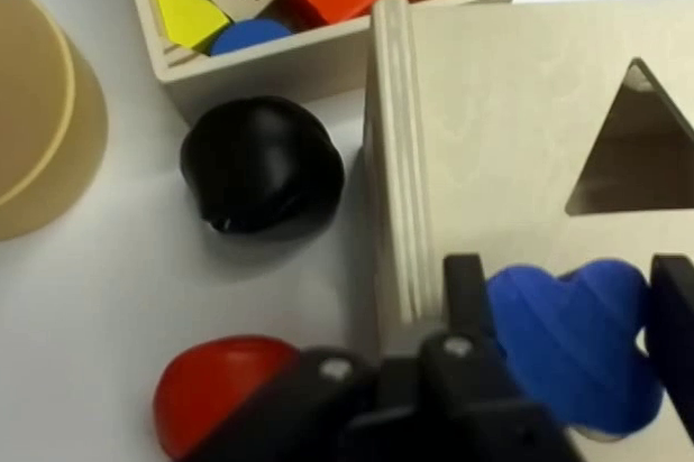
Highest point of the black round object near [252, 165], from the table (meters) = 0.051
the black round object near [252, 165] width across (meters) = 0.056
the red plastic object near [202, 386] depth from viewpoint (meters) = 0.284
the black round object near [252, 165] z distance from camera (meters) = 0.292
